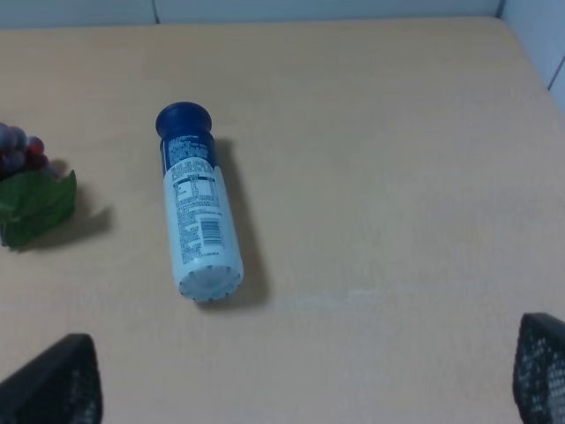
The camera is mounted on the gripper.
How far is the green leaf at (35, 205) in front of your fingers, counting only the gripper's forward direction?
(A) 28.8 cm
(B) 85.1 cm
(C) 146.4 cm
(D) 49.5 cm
(A)
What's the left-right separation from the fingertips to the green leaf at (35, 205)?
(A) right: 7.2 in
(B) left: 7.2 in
(B)
